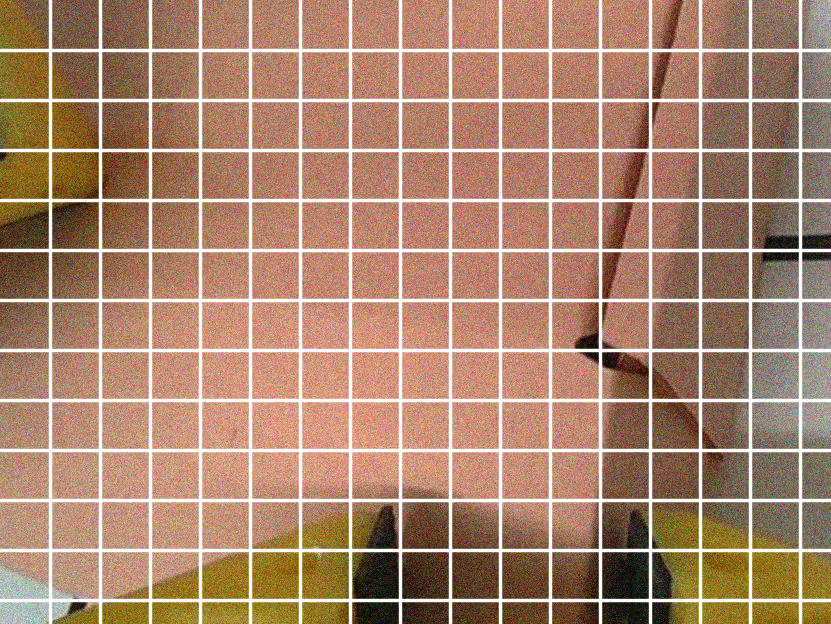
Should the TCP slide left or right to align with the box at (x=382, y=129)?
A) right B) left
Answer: B
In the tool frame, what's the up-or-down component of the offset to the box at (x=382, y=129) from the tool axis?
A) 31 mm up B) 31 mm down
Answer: A
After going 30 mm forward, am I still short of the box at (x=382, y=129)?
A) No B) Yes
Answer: B
